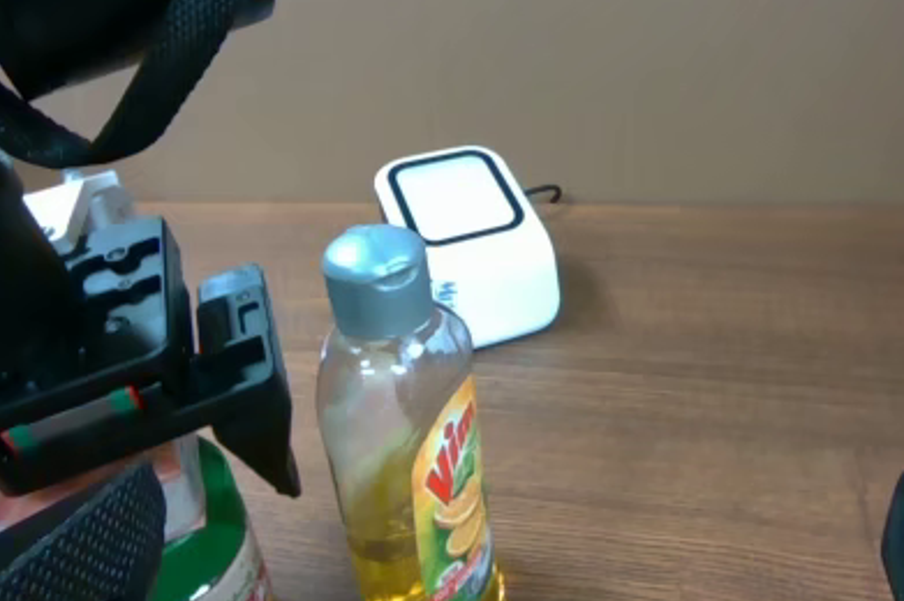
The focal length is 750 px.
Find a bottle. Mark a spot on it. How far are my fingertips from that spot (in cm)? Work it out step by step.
Where the fingertips would meet: at (522, 507), depth ≈ 9.5 cm
Bottle: at (396, 384), depth ≈ 22.6 cm
Ahead = object depth - fingertip depth = 22.6 - 9.5 = 13.1 cm
Right of the fingertips ≈ -3.8 cm
Down from the fingertips ≈ 1.1 cm
Straight-line distance = √(ahead² + right² + down²) = √(13.1² + (-3.8)² + 1.1²) = 13.7 cm
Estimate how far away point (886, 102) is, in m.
0.554
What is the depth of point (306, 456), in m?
0.382
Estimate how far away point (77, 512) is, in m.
0.078
